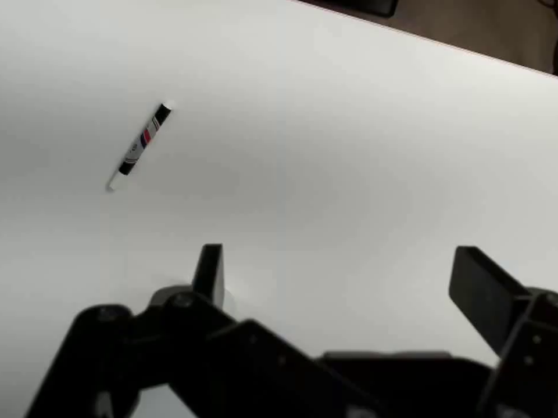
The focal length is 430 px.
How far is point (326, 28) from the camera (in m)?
0.529
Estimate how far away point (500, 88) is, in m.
0.525
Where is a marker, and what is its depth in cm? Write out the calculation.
Location: (148, 134)
Endpoints: (110, 189), (169, 102)
Apparent size = √((169 - 110)² + (189 - 102)²) = 105 px
Physical size ≈ 15.2 cm
Distance from the camera = focal length × physical size / apparent size = 430 × 15.2 / 105 = 62.2 cm
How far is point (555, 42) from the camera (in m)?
1.351
